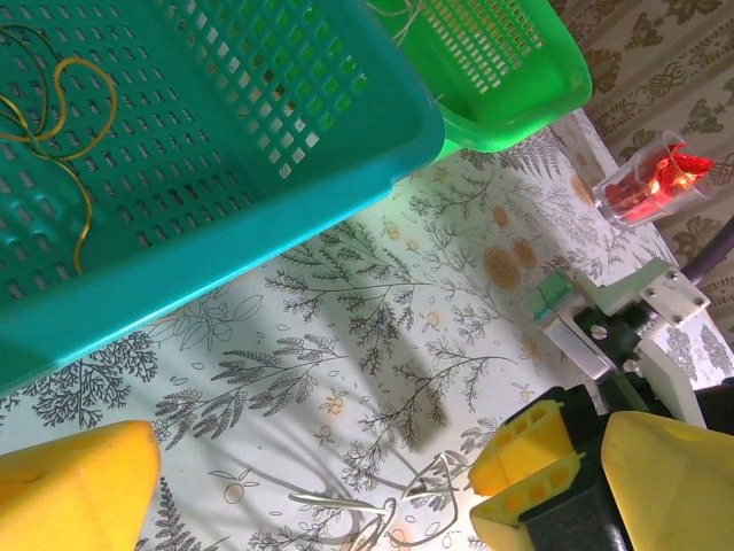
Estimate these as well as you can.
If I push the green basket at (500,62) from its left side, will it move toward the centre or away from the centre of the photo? away from the centre
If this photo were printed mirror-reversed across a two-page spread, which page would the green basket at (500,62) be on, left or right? left
